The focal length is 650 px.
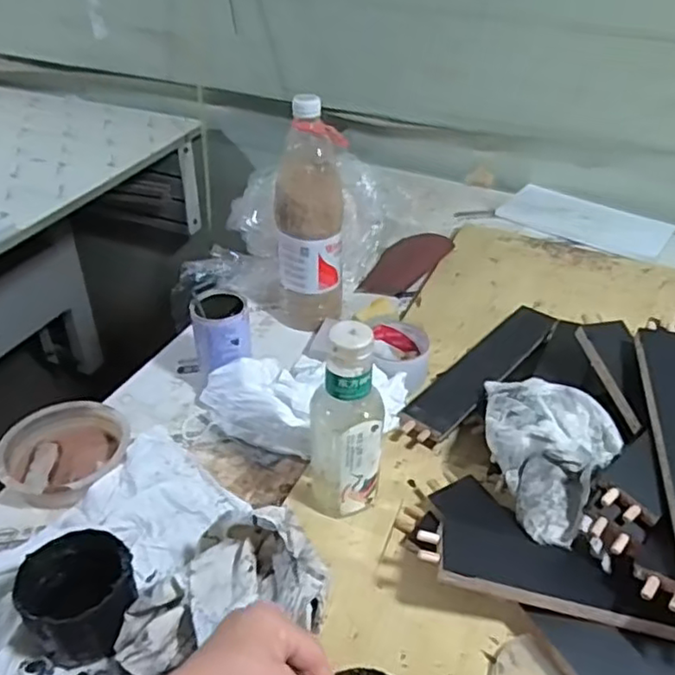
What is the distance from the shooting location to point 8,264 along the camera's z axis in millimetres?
1536

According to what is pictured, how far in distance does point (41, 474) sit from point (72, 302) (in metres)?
1.226

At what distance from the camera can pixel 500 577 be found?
0.531 meters

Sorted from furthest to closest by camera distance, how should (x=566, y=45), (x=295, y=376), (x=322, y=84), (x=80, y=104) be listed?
1. (x=80, y=104)
2. (x=322, y=84)
3. (x=566, y=45)
4. (x=295, y=376)

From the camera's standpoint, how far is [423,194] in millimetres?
1217

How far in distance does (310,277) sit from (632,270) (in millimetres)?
540

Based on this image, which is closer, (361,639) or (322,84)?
(361,639)

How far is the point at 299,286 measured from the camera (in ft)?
2.837

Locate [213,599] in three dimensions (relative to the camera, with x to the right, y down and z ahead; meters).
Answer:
(-0.094, 0.200, 0.498)

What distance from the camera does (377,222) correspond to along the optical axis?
103.8cm

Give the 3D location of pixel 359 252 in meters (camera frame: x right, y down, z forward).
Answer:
(0.036, -0.133, 1.023)

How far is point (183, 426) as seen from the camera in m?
0.755

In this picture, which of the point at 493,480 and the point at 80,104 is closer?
the point at 493,480

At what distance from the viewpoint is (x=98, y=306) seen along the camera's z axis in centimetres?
186.9

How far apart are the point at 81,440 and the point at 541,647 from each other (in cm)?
51.5

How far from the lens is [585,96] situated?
1287mm

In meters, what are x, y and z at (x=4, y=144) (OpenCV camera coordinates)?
(-0.710, -0.412, 1.413)

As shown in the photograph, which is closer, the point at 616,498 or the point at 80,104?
the point at 616,498

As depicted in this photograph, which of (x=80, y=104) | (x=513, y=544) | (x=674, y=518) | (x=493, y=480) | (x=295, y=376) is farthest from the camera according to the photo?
(x=80, y=104)

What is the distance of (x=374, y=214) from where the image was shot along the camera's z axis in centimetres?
102.8

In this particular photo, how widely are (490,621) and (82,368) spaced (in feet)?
5.296

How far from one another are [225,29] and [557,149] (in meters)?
0.727

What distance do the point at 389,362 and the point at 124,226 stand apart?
1.254 meters
